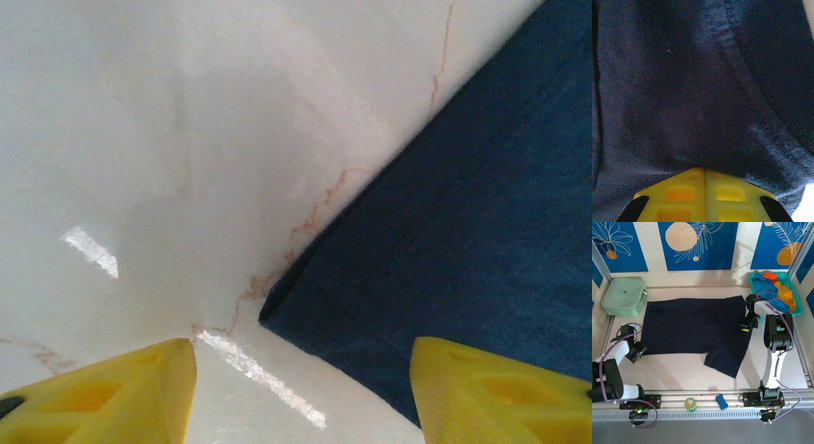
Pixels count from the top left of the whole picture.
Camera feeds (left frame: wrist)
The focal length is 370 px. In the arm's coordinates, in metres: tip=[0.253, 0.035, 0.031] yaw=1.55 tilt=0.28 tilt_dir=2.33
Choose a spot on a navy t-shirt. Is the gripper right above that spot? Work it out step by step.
Navy t-shirt: at (462, 232)
Going straight down, the gripper lands at: (293, 330)
Error right in the image ≈ 0.050 m
Error up in the image ≈ 0.026 m
Image right, in the arm's axes = (cos(yaw), sin(yaw)) = (cos(1.55), sin(1.55)) = (0.021, 1.000)
Image up, in the arm's axes = (-sin(yaw), cos(yaw)) = (-1.000, 0.021)
Move = error right × image right + error up × image up = 0.050 × (0.021, 1.000) + 0.026 × (-1.000, 0.021) = (-0.025, 0.051) m
New position = tip + move = (0.253, 0.035) + (-0.025, 0.051) = (0.228, 0.086) m
Length of the move = √((-0.025)² + 0.051²) = 0.057 m
Lined up (within 0.02 m)? 0.057 ≥ 0.02, so no
